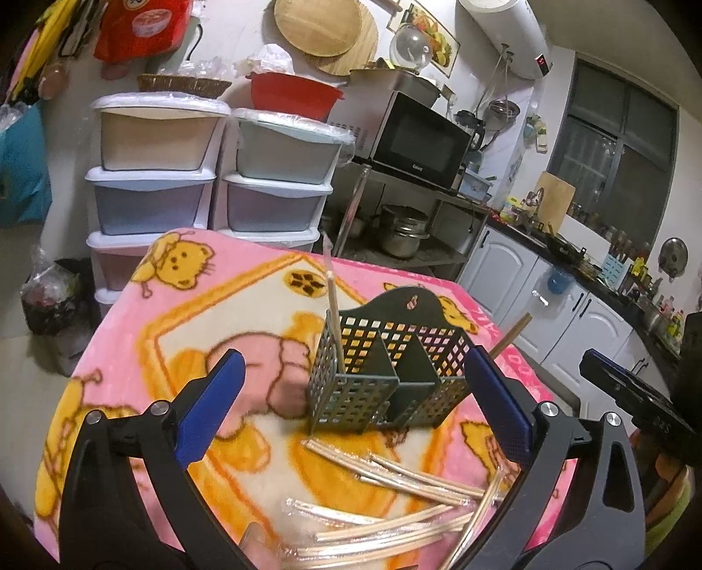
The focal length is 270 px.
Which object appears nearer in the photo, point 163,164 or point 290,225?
point 163,164

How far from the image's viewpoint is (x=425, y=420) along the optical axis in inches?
11.73

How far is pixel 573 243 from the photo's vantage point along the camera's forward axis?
1.545 metres

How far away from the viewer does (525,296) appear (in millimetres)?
1451

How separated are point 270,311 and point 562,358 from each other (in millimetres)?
1765

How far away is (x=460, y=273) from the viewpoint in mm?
1748

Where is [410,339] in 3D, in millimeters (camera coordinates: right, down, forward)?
(71, 70, 306)

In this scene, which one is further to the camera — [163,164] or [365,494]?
[163,164]

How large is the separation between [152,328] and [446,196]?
1186 mm

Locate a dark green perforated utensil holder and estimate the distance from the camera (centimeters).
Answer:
[386, 373], 24.9 centimeters

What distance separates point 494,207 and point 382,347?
6.704 ft

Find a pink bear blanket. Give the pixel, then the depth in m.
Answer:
(176, 316), 0.331 m

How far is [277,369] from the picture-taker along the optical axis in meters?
0.322

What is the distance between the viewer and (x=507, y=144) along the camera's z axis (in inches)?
62.99

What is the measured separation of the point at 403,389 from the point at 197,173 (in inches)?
24.47

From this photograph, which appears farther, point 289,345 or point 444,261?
point 444,261

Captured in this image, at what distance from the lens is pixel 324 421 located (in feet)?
0.843

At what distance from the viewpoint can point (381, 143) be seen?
781mm

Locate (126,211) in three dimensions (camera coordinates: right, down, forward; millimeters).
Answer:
(-536, -163, 467)
